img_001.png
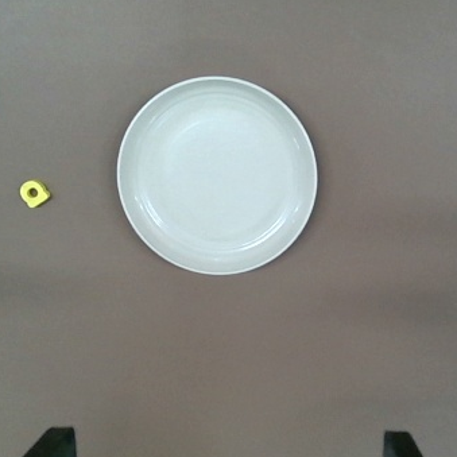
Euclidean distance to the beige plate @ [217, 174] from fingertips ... 401 mm
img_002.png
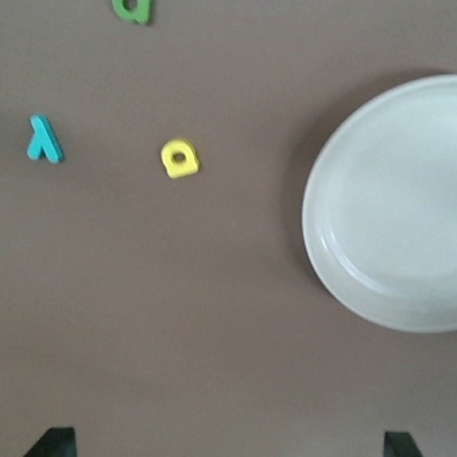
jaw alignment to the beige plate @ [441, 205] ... Right: 143 mm, up: 68 mm
